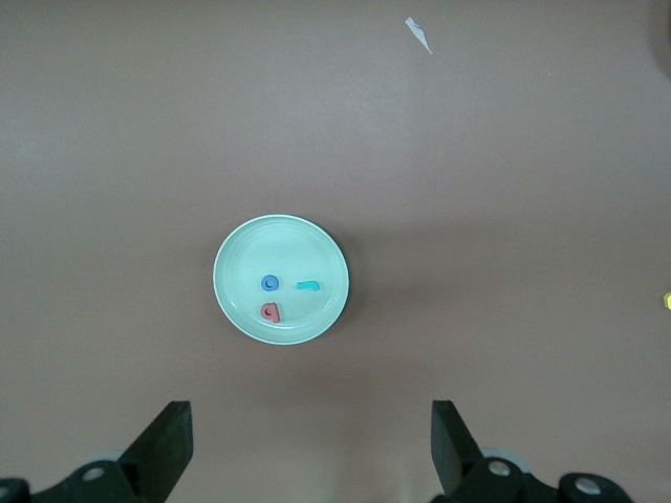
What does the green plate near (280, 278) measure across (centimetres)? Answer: 19.8 cm
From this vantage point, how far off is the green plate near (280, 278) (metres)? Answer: 0.612 m
